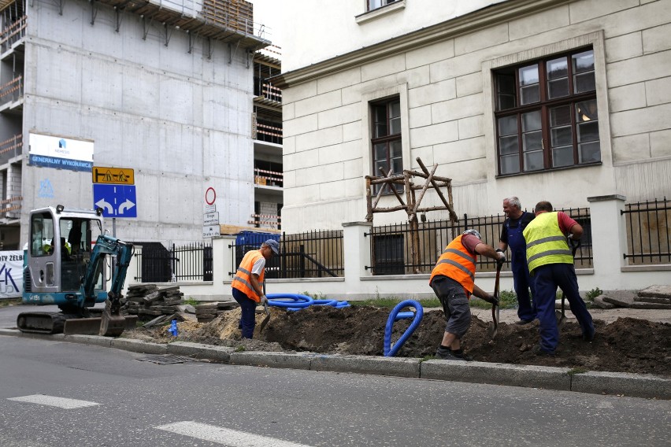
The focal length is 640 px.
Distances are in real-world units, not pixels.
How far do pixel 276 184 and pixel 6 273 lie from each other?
76.3ft

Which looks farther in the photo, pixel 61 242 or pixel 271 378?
pixel 61 242

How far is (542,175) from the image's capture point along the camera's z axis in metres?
15.3

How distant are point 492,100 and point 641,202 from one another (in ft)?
14.8

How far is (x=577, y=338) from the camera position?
719 centimetres

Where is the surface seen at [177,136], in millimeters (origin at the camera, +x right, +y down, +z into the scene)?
(-9677, -5333, 38938)

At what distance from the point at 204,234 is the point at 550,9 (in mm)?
10907

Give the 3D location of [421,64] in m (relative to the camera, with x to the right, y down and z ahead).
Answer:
(2.38, -4.39, 17.50)

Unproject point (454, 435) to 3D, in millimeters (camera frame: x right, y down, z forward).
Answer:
(845, 1514, 4531)

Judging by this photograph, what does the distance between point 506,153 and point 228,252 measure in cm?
834

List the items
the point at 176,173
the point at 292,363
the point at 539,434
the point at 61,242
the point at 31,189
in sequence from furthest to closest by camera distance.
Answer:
1. the point at 176,173
2. the point at 31,189
3. the point at 61,242
4. the point at 292,363
5. the point at 539,434

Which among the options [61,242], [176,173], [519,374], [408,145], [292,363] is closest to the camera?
[519,374]

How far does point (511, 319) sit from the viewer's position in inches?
393

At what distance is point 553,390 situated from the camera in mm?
6180

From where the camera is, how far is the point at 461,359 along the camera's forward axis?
23.6 feet

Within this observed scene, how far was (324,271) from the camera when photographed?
17031 mm

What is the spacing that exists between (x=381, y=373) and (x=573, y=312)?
2273mm

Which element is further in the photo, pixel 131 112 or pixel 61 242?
pixel 131 112

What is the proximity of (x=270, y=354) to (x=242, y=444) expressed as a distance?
4.06 metres

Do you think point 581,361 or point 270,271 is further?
point 270,271

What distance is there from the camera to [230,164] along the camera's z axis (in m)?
42.2

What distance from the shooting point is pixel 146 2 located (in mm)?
36188

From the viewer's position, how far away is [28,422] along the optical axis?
17.2ft
